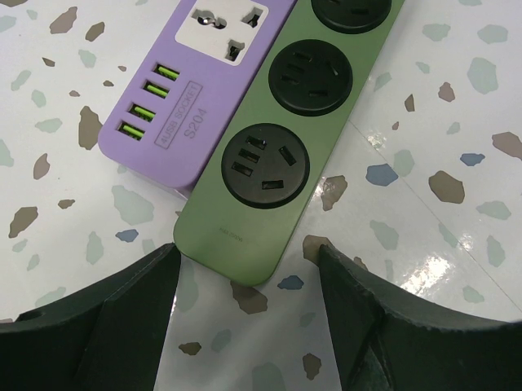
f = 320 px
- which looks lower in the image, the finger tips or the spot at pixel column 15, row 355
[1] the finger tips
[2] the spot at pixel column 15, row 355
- [2]
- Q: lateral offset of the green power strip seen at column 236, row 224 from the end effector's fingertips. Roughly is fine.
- 4 mm to the left
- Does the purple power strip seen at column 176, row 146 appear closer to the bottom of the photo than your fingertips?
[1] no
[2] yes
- [1]
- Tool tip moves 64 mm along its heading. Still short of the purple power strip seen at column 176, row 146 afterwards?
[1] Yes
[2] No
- [2]
